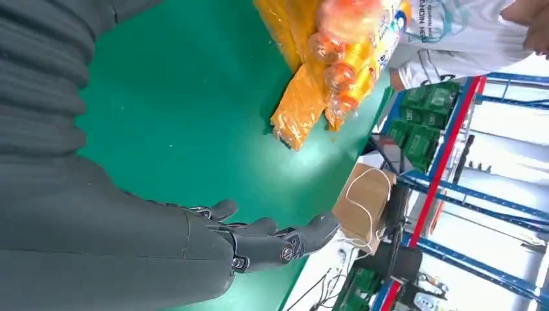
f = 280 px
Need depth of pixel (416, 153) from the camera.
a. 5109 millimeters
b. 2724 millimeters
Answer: b
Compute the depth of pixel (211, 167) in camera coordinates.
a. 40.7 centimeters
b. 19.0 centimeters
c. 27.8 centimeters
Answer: a
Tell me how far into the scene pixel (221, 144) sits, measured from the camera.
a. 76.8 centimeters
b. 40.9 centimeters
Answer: b
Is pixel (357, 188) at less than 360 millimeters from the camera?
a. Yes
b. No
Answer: b
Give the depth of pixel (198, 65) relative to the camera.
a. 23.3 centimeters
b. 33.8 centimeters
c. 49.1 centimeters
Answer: b
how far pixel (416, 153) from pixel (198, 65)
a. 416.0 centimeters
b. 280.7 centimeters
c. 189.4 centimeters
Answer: b
